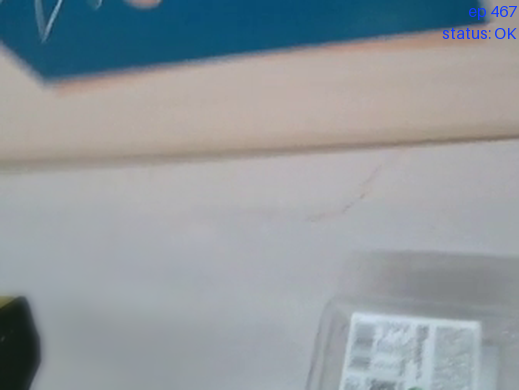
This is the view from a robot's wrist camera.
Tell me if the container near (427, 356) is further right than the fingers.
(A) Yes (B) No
(A) Yes
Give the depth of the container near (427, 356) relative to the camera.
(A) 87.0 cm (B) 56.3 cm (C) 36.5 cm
(C) 36.5 cm
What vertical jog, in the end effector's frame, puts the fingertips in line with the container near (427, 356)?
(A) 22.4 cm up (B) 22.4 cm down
(B) 22.4 cm down
